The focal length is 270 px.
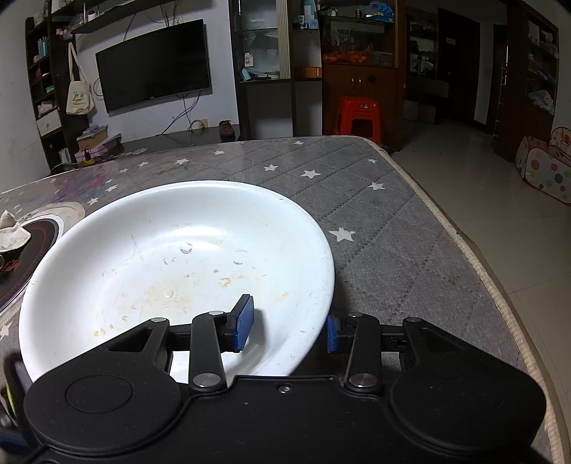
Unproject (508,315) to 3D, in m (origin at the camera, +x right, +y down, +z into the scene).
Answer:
(0.174, 0.062, 0.147)

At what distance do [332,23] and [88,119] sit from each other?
2.486 m

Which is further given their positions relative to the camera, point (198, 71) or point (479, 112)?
point (479, 112)

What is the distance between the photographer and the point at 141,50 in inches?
63.14

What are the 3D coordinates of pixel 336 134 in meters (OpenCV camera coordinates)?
(0.415, -0.838, 2.051)

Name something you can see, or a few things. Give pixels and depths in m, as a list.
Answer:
- TV (153, 64): 1.710 m
- red stool (357, 114): 1.803 m

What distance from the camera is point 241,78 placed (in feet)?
5.250

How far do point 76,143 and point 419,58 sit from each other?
4714mm

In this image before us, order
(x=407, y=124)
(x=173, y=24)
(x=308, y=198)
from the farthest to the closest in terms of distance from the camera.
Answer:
1. (x=407, y=124)
2. (x=173, y=24)
3. (x=308, y=198)

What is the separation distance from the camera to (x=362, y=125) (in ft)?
6.168

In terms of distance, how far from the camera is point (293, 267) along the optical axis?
6.28 inches

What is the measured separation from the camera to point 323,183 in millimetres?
326

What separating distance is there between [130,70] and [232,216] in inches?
96.14

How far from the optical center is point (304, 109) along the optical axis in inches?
79.05

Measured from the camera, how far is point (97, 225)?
203 millimetres

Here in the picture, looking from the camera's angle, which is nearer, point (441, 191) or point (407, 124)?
point (441, 191)

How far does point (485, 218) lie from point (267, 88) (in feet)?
6.102

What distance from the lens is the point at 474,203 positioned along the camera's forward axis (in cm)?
159.6
